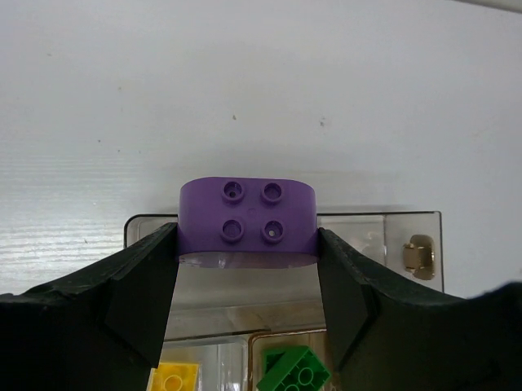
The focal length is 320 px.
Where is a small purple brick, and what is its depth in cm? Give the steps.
Pixel: (236, 221)
Opposite edges: (179, 221), (316, 223)
Span in the image = sqrt((316 - 179)^2 + (223 - 221)^2) = 137 px
Physical span ≈ 5.7 cm
Depth = focal length * physical span / span in the image = 320 * 5.7 / 137 = 13.3 cm
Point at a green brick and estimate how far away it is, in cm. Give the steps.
Pixel: (292, 368)
Opposite edges: (263, 368), (326, 368)
Span in the image = 326 - 263 = 63 px
Physical span ≈ 4.9 cm
Depth = focal length * physical span / span in the image = 320 * 4.9 / 63 = 24.9 cm
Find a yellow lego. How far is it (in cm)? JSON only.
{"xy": [173, 376], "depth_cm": 22.3}
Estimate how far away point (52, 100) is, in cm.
23.6
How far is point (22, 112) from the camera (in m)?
0.230
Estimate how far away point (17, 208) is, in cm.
22.6
